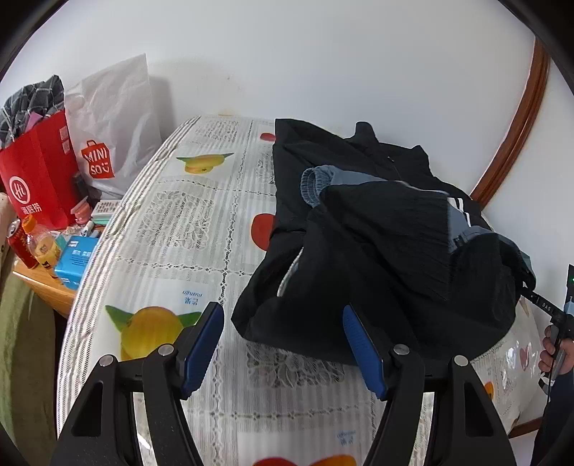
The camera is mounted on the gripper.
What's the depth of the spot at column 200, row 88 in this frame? That's 36 cm.
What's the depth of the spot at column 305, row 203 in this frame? That's 24 cm.
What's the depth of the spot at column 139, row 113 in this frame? That's 32 cm.
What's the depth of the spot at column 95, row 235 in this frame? That's 34 cm.
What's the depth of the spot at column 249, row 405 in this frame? That's 12 cm.
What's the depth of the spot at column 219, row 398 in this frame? That's 12 cm.
